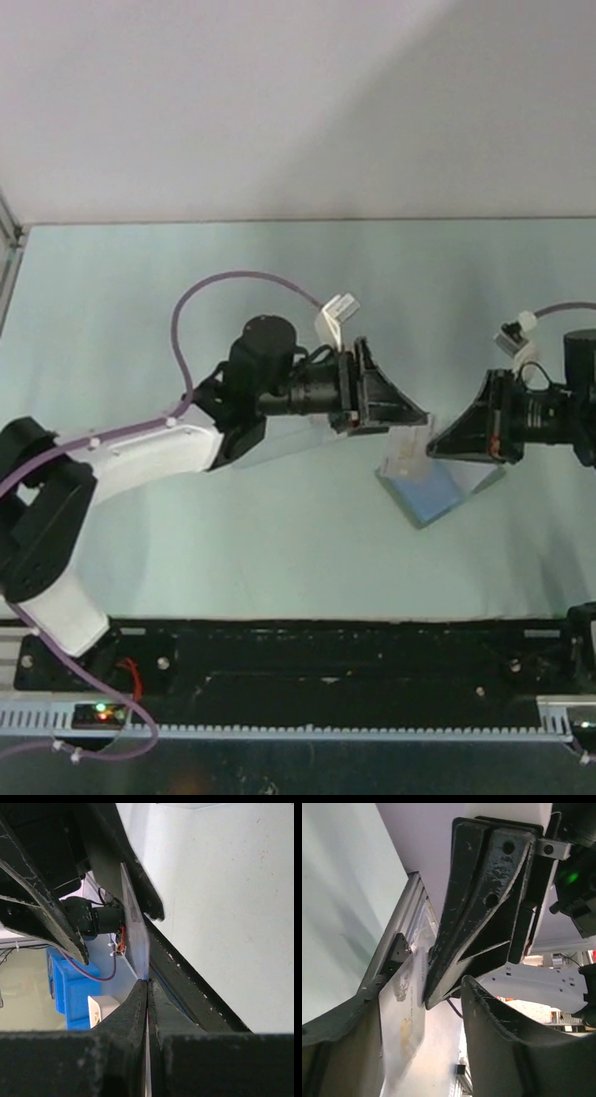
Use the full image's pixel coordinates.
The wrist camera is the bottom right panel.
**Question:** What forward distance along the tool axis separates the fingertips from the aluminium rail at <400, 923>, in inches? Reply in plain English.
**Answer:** Along where the gripper points, the separation between its tips and the aluminium rail at <400, 923> is 12.6 inches.

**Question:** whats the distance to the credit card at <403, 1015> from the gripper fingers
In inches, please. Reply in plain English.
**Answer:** The credit card at <403, 1015> lies roughly 0.9 inches from the fingertips.

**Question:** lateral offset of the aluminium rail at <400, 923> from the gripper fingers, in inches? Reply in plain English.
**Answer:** The lateral shift required before the jaws line up with the aluminium rail at <400, 923> is 2.1 inches left.

